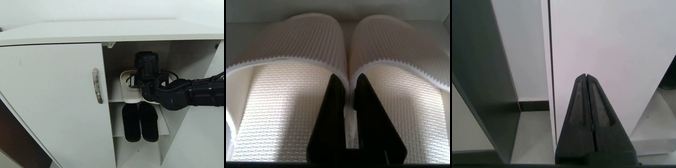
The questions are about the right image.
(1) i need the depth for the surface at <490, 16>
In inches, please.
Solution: 16.8 in.
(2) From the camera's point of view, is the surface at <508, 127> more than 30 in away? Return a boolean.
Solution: False
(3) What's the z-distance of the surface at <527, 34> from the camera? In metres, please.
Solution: 0.504 m.
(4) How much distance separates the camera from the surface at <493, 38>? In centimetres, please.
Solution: 45.2 cm.
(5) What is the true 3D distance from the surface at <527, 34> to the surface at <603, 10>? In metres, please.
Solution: 0.334 m.
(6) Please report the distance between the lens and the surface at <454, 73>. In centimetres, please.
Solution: 28.9 cm.
